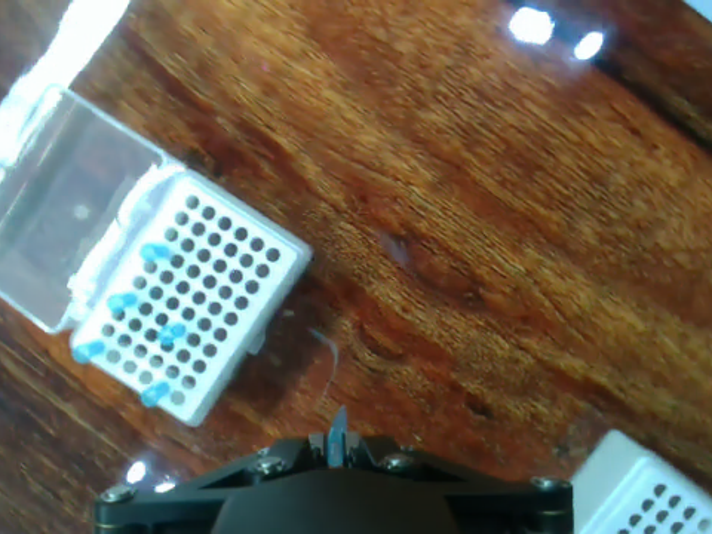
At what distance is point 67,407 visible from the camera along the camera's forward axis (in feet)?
1.411

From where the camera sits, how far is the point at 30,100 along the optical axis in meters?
0.417

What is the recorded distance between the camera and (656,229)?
41.8 centimetres

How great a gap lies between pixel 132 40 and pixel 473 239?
24.5 centimetres

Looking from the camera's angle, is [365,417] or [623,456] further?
[365,417]

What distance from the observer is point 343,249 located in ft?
1.381

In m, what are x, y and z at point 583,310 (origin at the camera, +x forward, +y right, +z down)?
(0.422, 0.142, 0.027)

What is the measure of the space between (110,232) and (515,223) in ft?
0.830

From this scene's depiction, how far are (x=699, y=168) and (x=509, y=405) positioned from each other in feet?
0.612

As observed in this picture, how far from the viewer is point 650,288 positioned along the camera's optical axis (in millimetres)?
420

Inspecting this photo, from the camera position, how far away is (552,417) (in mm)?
426

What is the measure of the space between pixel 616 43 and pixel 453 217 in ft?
0.470

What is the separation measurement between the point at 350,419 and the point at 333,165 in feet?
0.528

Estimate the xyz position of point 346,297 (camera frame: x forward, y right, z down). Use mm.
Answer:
(423, -6, 19)

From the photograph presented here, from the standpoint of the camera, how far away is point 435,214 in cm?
41.9

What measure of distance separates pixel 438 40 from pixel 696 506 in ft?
0.995

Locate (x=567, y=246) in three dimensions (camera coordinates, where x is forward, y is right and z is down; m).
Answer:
(0.419, 0.131, -0.012)

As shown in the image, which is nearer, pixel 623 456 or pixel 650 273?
pixel 623 456

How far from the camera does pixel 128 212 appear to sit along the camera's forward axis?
416mm

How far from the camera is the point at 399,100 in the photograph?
1.359 ft
